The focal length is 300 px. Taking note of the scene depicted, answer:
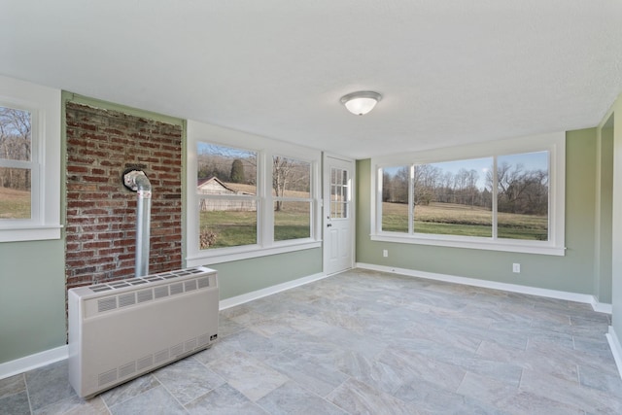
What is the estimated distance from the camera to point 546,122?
3.50 meters

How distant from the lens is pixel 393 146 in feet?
15.6

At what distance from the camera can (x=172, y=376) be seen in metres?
2.24

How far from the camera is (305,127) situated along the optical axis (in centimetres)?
372

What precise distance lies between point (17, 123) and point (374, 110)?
3084 millimetres

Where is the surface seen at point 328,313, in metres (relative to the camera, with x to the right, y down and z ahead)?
(0.21, 1.25, 3.51)

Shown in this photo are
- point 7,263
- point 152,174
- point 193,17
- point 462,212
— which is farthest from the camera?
point 462,212

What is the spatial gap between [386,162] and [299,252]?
242 centimetres

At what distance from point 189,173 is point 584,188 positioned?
16.2 feet

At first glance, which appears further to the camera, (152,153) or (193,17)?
(152,153)

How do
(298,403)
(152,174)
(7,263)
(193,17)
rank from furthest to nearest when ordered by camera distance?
(152,174) > (7,263) > (298,403) > (193,17)

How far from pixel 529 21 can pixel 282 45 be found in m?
1.37

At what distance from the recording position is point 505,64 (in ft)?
6.77

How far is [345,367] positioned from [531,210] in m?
3.74

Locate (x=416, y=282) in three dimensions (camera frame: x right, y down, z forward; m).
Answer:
(1.73, 1.23, 4.88)

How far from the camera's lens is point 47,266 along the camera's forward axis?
2.46 m

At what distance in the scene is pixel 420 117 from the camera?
3.25 metres

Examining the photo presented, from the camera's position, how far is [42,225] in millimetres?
2402

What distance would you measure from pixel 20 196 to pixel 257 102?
207 centimetres

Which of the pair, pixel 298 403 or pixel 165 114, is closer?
pixel 298 403

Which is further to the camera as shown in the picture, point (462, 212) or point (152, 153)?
point (462, 212)

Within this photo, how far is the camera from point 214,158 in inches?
147

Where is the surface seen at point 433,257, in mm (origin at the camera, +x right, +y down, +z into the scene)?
(2107, 849, 5090)
